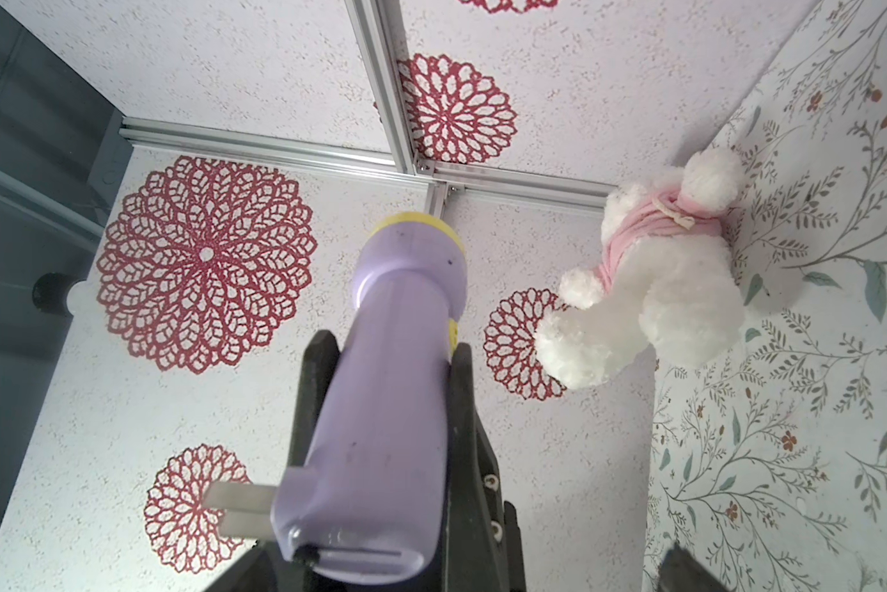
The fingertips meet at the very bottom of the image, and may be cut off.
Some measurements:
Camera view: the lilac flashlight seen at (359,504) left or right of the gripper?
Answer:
From what I can see, left.
